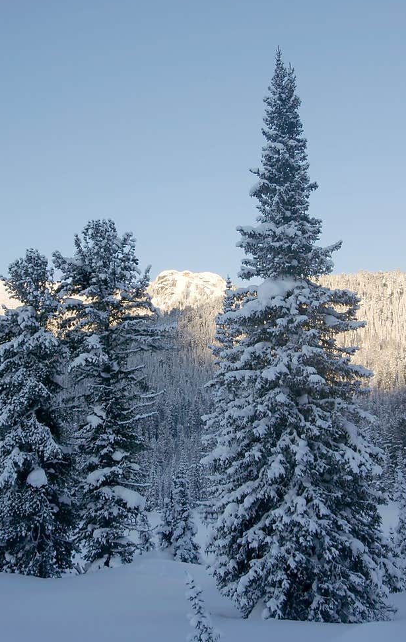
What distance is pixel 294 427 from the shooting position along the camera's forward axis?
13653mm

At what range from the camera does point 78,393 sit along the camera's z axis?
64.4 ft

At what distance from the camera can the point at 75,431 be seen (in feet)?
61.6

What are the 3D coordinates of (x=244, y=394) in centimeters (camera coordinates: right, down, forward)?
(115, 204, 1458)

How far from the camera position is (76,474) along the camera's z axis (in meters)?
19.5

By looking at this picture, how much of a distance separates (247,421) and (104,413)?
243 inches

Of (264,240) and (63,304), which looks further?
(63,304)

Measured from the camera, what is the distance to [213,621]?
11370 mm

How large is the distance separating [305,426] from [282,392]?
3.35 feet

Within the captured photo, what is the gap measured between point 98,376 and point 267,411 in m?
7.64

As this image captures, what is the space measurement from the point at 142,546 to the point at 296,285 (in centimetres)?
1108

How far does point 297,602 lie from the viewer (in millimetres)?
13101

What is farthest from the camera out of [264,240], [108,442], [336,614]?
[108,442]

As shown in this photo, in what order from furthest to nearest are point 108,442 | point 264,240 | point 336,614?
point 108,442, point 264,240, point 336,614

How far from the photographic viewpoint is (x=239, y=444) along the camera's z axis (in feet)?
47.8

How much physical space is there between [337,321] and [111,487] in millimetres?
9330

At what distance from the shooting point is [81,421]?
19572 mm

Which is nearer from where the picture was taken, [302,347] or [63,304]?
[302,347]

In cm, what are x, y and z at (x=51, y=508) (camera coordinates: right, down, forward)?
(-530, 658, 1839)

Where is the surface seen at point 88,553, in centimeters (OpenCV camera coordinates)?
(-389, 792, 1792)

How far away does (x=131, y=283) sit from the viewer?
19470 mm

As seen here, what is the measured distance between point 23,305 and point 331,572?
45.3 feet

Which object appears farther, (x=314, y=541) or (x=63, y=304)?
(x=63, y=304)
